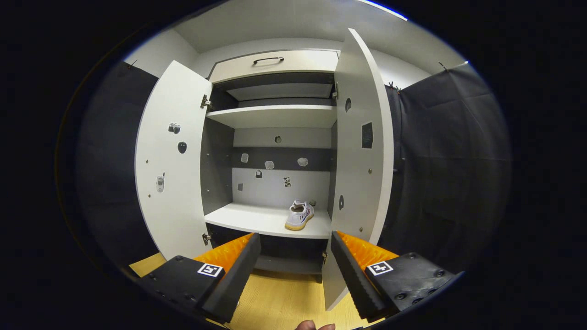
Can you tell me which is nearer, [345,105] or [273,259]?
[345,105]

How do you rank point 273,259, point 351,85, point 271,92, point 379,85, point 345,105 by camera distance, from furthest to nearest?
1. point 271,92
2. point 273,259
3. point 345,105
4. point 351,85
5. point 379,85

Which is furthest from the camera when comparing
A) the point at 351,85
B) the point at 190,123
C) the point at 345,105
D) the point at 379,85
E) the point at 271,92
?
the point at 271,92

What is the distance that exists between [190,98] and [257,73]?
248 mm

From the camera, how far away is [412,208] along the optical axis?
0.729 metres

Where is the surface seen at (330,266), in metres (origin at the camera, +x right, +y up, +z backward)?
(0.101, -0.308, -0.312)

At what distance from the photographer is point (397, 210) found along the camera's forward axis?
86.6 cm

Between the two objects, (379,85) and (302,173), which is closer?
(379,85)

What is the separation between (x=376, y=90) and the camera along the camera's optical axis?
0.143m

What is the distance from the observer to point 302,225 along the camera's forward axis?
461mm

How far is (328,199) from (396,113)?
96.1 centimetres

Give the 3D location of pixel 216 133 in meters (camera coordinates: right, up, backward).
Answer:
(-0.328, 0.168, -0.541)

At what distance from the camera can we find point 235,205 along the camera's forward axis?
0.680 m

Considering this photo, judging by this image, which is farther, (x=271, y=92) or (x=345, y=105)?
(x=271, y=92)

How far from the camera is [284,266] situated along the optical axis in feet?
1.483

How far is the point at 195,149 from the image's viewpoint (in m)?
0.414

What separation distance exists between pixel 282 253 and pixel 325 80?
81.3 centimetres

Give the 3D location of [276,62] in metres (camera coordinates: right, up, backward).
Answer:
(-0.063, 0.430, -0.387)

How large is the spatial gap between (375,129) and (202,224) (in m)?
0.610

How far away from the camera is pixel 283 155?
70.4cm

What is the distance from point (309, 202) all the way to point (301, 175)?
0.516 ft

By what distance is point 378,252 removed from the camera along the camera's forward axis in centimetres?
8.3

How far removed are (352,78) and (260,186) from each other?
654 millimetres
